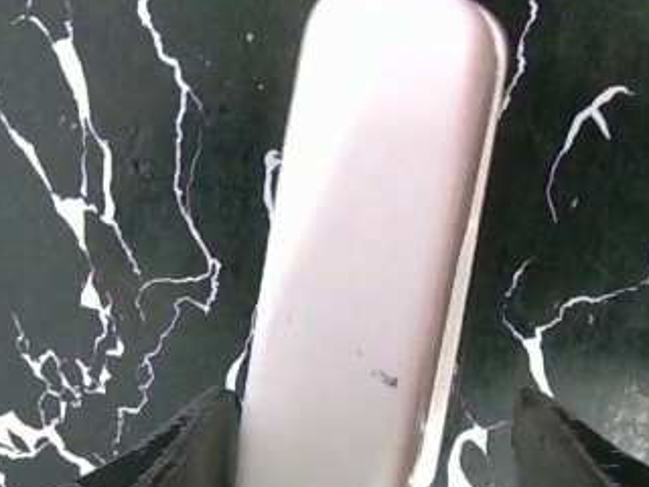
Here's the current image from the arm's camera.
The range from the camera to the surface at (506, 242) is 157mm.
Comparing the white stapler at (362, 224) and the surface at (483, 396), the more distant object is the surface at (483, 396).
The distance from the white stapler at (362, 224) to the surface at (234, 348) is 75mm.
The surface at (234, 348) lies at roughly 185mm from the camera.
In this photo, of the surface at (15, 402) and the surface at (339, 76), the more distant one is the surface at (15, 402).
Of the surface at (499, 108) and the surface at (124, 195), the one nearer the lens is the surface at (499, 108).
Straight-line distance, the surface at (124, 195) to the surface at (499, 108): 85mm.
